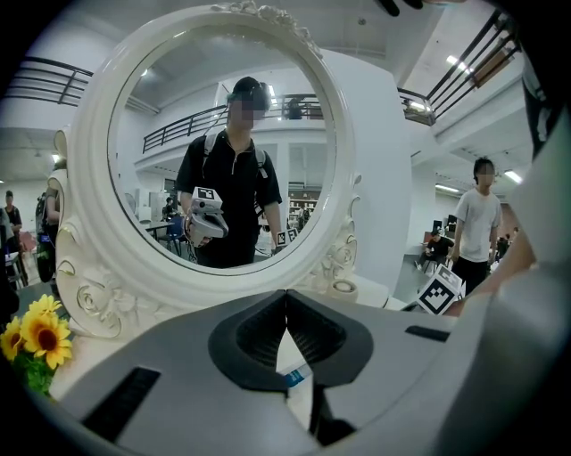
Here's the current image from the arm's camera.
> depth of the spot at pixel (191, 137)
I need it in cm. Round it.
259
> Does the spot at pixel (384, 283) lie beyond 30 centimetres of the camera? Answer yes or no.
Yes.
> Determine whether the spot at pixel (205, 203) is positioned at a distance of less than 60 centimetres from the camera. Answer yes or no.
Yes.
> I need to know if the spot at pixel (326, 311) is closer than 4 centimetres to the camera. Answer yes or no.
No.
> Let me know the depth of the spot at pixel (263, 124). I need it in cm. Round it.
246
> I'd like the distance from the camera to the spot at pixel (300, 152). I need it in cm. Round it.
256
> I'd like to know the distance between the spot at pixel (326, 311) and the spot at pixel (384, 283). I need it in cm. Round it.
81
